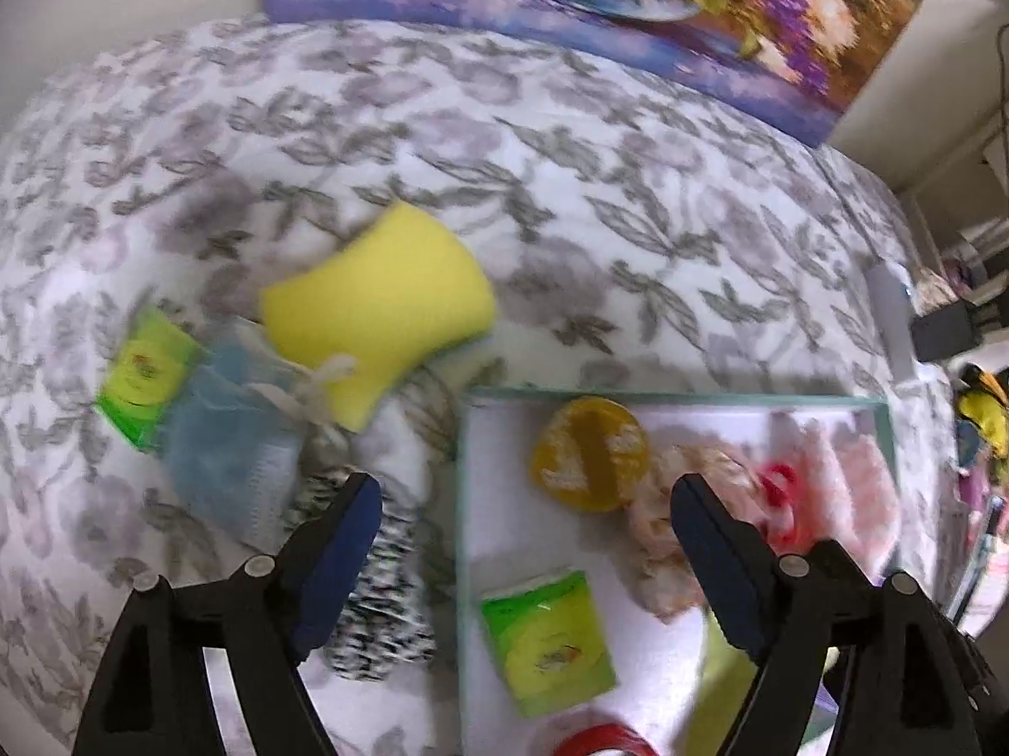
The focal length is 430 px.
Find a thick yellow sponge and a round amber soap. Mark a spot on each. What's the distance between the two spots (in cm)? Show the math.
Thick yellow sponge: pixel (378, 304), depth ≈ 17.4 cm
Round amber soap: pixel (590, 454), depth ≈ 17.9 cm
Difference in the image plane ≈ 11.0 cm
Depth difference = 17.9 − 17.4 = 0.5 cm
Straight-line distance = √(difference in the image plane² + depth difference²) = √(11.0² + 0.5²) = 11.0 cm
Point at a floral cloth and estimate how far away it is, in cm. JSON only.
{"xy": [455, 115], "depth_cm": 25.6}
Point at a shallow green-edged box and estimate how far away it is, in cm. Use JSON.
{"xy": [673, 400], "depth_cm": 19.6}
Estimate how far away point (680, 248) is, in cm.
25.7
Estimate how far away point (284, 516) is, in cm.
14.6
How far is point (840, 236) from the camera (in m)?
0.31
